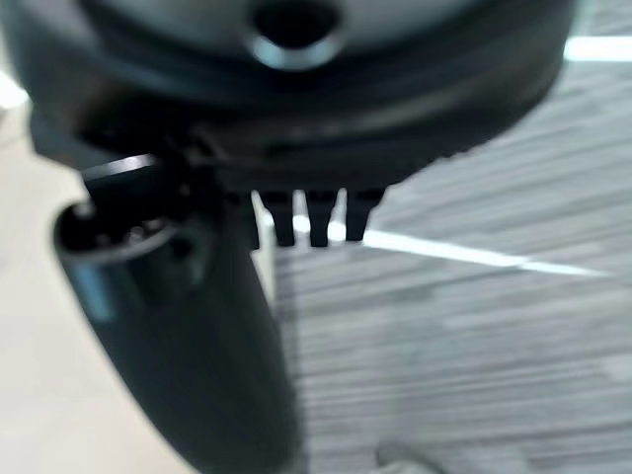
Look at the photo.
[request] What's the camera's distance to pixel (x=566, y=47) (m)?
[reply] 0.051 m
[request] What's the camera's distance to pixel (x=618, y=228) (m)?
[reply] 0.604 m
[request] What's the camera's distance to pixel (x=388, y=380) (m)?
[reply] 0.597 m
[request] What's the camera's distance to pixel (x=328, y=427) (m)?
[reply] 0.589 m
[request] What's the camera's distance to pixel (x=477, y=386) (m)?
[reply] 0.554 m
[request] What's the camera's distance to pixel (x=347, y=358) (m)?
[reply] 0.643 m
